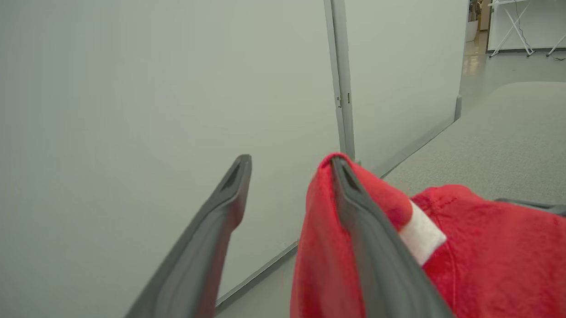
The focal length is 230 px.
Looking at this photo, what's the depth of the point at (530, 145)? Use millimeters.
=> 502
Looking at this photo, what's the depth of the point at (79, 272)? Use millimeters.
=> 427
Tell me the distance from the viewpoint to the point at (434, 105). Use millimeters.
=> 1118
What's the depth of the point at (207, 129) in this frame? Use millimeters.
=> 500
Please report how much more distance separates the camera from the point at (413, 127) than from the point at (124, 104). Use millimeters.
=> 660
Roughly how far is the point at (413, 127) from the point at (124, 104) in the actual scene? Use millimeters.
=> 1131
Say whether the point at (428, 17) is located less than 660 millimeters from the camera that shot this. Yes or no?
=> No
